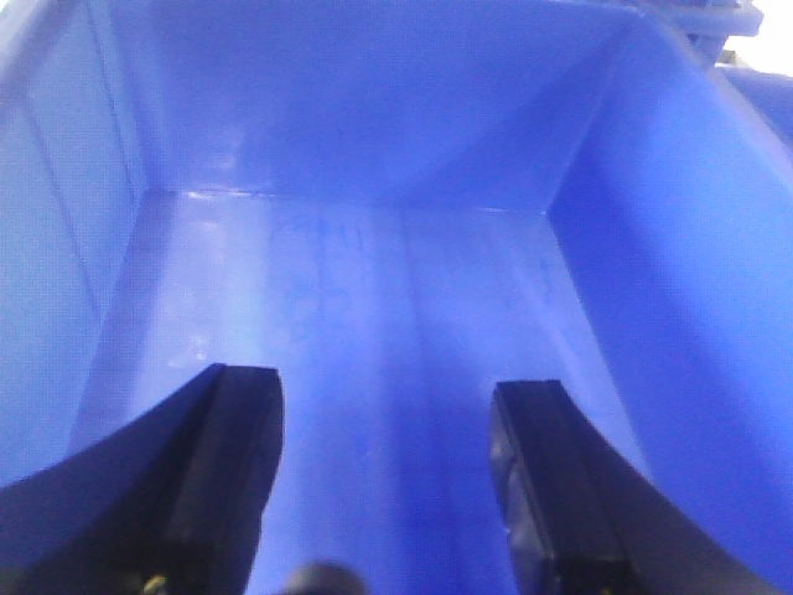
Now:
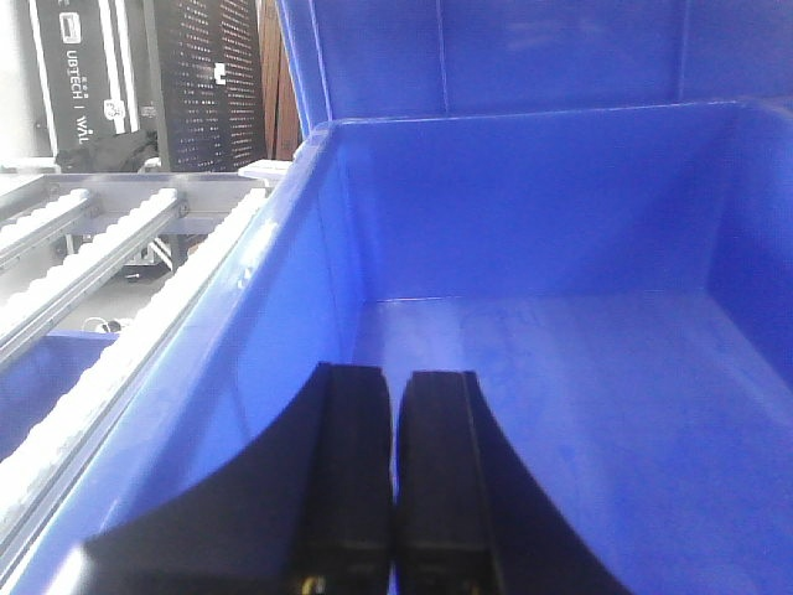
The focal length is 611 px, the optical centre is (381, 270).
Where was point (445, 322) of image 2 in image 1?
[250, 234]
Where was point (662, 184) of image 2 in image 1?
[529, 95]
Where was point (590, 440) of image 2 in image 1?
[391, 424]
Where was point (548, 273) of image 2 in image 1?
[382, 180]
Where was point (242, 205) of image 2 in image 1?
out of view
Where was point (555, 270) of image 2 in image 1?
[391, 178]
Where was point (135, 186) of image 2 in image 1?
out of view
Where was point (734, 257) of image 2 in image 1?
[585, 195]
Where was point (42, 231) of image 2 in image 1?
out of view
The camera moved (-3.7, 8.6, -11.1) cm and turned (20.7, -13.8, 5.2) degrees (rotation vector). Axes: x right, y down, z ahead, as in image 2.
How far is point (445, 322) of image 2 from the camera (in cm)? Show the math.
Same point in image 1: (250, 234)
Lens distortion: small
Without the rotation = (250, 234) rotated by (-20.7, 13.8, -5.2) degrees = (405, 465)
Disparity in y = 465 - 322 = 143 px
Pixels from centre = 465 - 270 = 195 px
Depth = (focal length × move down - pixels from centre × move ahead) / disparity = (611 × 8.6 - 195 × (-11.1)) / 143 = (5254.6 - (-2164.5)) / 143 = 7419.1 / 143 = 51.9 cm
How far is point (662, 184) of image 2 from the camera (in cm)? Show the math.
Same point in image 1: (529, 95)
Lens distortion: small
Without the rotation = (529, 95) rotated by (-20.7, 13.8, -5.2) degrees = (681, 296)
Disparity in y = 296 - 184 = 112 px
Pixels from centre = 296 - 270 = 26 px
Depth = (focal length × move down - pixels from centre × move ahead) / disparity = (611 × 8.6 - 26 × (-11.1)) / 112 = (5254.6 - (-288.6)) / 112 = 5543.2 / 112 = 49.5 cm
